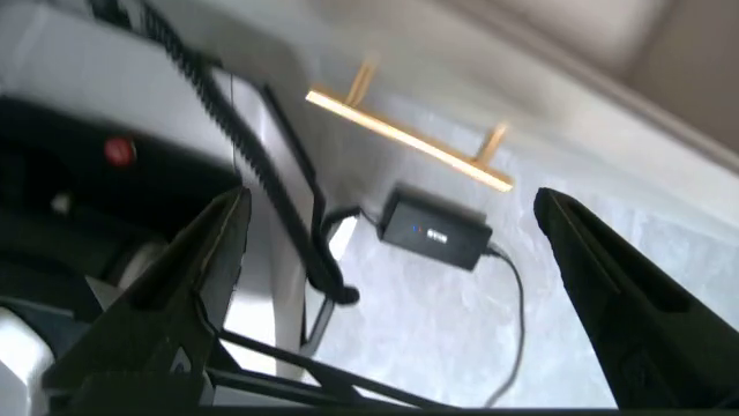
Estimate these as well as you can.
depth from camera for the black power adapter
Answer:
It's roughly 774 mm from the lens.
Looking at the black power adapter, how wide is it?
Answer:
That'd be about 118 mm.
